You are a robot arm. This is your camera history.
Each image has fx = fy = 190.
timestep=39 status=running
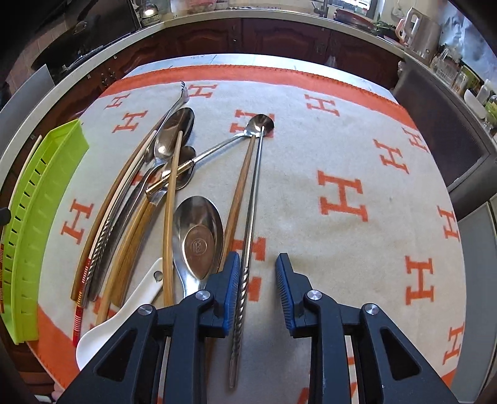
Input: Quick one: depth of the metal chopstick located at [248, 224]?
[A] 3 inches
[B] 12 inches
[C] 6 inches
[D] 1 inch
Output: C
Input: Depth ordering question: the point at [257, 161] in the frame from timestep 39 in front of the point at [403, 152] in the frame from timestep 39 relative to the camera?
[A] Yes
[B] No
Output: A
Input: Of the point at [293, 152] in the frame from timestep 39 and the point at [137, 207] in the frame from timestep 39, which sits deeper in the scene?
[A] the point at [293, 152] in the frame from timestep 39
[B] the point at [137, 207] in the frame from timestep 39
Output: A
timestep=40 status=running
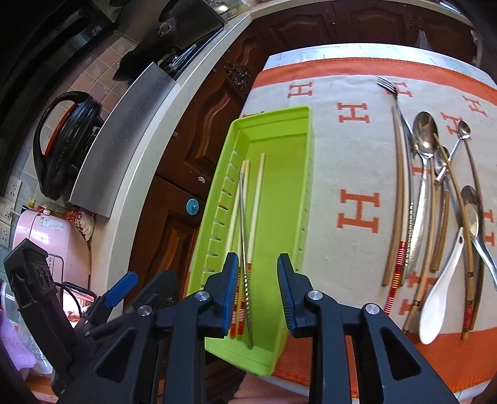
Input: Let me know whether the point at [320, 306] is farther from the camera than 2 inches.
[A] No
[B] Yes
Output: B
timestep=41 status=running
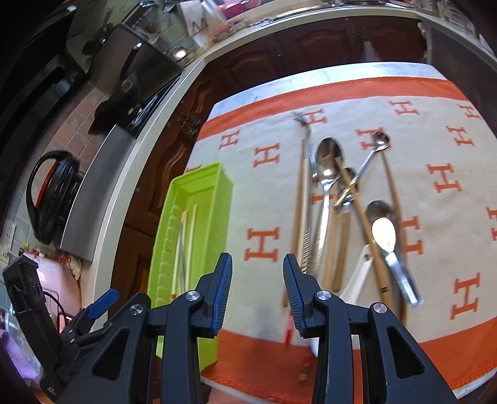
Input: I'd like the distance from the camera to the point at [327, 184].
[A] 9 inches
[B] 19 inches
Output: A
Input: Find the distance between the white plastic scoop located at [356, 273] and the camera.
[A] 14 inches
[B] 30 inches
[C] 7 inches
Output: C
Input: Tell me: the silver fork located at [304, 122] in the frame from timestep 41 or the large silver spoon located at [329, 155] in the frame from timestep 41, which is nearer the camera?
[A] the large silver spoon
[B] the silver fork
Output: A
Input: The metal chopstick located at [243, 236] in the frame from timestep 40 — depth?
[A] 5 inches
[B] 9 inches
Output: B
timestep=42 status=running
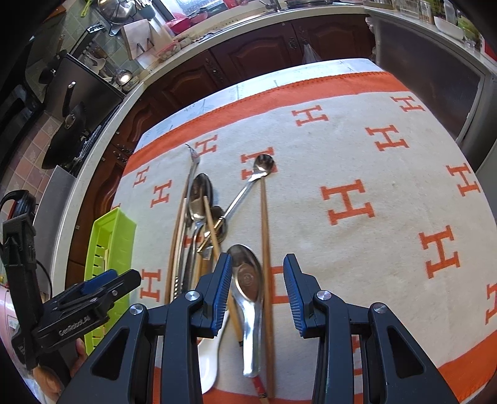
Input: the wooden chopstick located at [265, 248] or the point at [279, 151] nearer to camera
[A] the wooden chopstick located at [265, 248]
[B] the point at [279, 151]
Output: A
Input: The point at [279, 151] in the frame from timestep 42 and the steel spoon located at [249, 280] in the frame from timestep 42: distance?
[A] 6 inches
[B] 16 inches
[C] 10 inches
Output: A
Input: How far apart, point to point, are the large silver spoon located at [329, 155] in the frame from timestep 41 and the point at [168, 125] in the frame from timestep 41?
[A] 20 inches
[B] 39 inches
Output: A
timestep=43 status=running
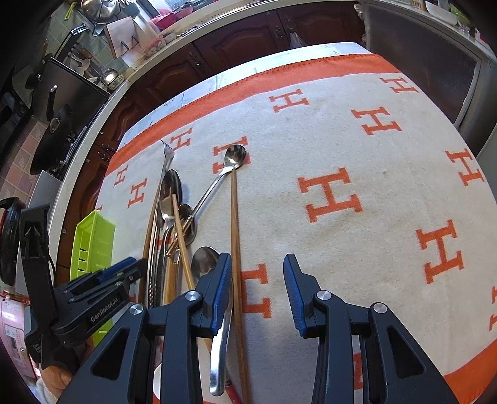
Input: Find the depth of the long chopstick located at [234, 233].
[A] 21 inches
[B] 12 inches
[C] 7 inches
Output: C
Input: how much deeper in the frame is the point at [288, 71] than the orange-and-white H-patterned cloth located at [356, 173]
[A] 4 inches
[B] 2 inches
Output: A
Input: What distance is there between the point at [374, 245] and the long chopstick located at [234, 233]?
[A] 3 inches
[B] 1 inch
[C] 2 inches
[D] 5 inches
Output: D
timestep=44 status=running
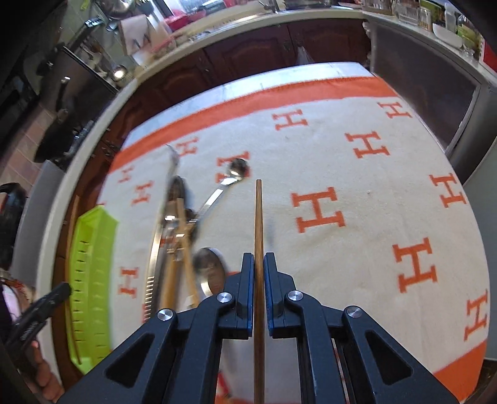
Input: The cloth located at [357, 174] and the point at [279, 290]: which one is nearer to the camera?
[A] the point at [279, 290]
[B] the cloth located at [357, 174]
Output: A
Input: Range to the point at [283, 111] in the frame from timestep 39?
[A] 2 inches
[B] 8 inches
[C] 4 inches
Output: B
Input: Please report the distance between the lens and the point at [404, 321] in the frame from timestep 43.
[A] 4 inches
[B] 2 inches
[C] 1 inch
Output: A
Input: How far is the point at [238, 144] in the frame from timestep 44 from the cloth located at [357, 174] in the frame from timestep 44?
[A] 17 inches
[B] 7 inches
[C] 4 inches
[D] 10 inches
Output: B
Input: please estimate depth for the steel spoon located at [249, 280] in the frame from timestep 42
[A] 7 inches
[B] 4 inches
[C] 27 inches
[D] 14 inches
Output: A
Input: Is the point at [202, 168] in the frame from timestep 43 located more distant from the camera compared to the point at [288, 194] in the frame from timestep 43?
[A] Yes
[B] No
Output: A
